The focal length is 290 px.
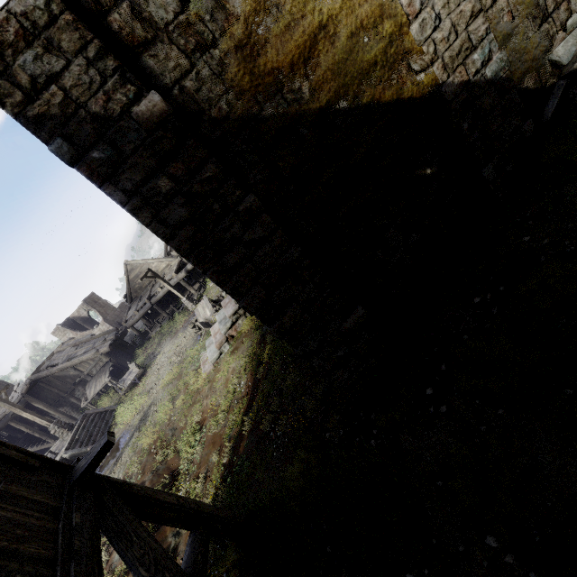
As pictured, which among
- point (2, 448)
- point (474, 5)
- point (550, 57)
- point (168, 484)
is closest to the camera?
point (2, 448)

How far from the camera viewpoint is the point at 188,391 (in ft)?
45.8

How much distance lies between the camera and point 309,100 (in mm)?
4340

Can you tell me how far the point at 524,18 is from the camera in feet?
16.9

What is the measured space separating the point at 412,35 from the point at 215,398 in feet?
41.2

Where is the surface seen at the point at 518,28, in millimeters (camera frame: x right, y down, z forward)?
(4117, -4649, 5156)

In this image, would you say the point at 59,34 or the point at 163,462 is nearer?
the point at 59,34

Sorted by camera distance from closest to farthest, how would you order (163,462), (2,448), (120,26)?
(120,26)
(2,448)
(163,462)

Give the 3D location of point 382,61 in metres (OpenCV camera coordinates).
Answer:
(1.47, -3.54, 4.50)

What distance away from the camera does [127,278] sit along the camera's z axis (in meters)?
28.8

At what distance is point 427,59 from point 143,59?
4.10m

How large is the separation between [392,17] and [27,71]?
479 centimetres

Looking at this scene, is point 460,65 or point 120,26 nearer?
point 120,26

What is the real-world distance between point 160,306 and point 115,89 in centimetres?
2666

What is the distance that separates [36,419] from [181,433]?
12241 millimetres

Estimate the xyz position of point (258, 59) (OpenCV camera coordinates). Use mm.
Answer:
(-416, -3150, 3977)

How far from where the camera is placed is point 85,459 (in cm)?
413

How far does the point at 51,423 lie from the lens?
18109 mm

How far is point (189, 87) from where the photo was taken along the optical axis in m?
3.84

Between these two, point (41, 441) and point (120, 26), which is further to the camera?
point (41, 441)

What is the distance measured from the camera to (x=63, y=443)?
1816 cm

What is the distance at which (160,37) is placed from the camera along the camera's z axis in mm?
3617

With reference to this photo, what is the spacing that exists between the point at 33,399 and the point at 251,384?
24.2 metres
